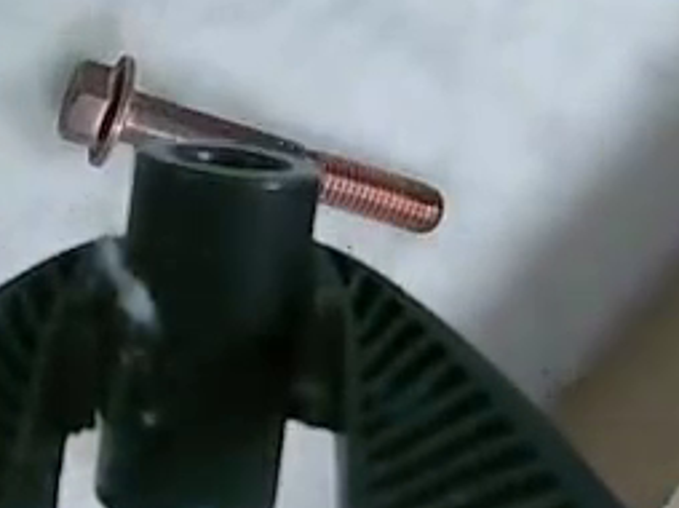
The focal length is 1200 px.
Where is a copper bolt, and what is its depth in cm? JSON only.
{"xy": [102, 110], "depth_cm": 21.7}
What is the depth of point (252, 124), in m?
0.234
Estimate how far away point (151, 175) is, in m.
0.125
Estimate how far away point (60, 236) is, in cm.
22.5
